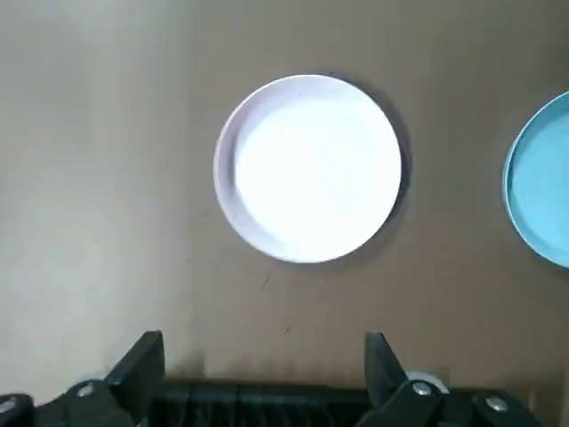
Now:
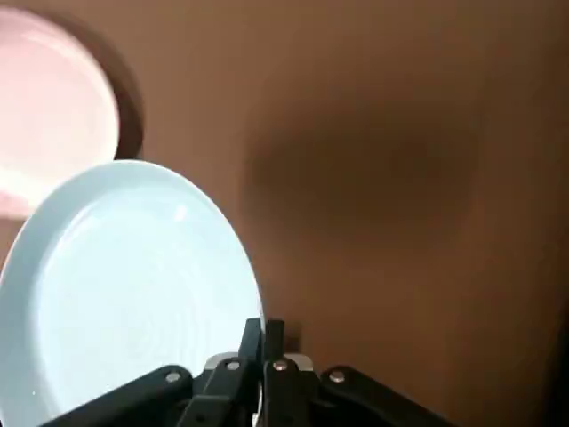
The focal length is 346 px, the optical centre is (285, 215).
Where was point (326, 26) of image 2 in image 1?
out of view
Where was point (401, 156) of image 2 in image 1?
out of view
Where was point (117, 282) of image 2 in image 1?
out of view
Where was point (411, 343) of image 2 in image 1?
out of view
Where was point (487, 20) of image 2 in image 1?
out of view
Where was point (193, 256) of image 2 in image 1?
out of view
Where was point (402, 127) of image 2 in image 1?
out of view
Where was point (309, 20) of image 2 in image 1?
out of view
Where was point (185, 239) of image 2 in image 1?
out of view
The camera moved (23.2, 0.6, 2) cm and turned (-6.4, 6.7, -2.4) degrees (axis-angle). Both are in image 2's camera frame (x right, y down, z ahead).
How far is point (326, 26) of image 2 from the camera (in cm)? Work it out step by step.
Match in image 1: out of view, so can't triangulate
Depth ≈ 33.6 cm
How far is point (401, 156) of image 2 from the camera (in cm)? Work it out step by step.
Match in image 1: out of view, so can't triangulate
Depth ≈ 36.7 cm
